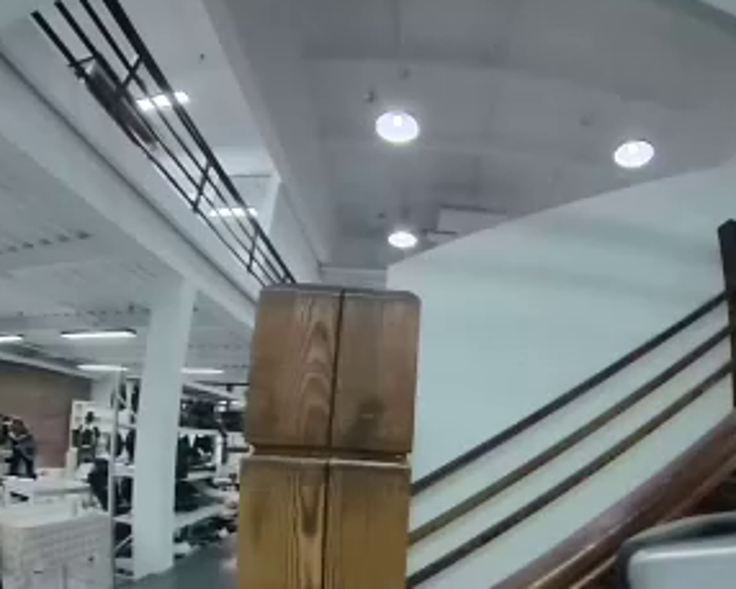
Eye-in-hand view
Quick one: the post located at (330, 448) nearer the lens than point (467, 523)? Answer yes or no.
yes
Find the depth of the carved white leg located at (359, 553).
not in view
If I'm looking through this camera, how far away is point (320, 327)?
13.8 inches
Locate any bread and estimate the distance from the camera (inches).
no bread visible
